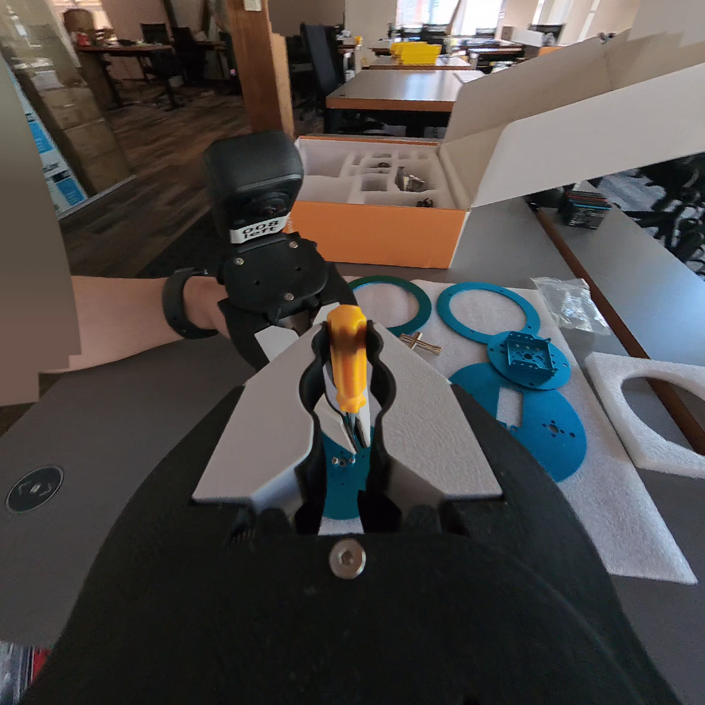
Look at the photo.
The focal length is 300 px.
1. How far does the camera sit from the spot at pixel [165, 701]?
37 mm
2. Distance from camera to the spot at pixel [170, 46]: does it exceed 9000 mm? (Y/N)
N
3. How far apart, point to point, are the spot at pixel [270, 349] and the spot at pixel [278, 80]?
2699 mm
4. Find the depth of the spot at pixel [245, 131].
4011 mm
5. Does the gap between the lens and the spot at pixel [270, 349] exceed 400 mm? (Y/N)
N
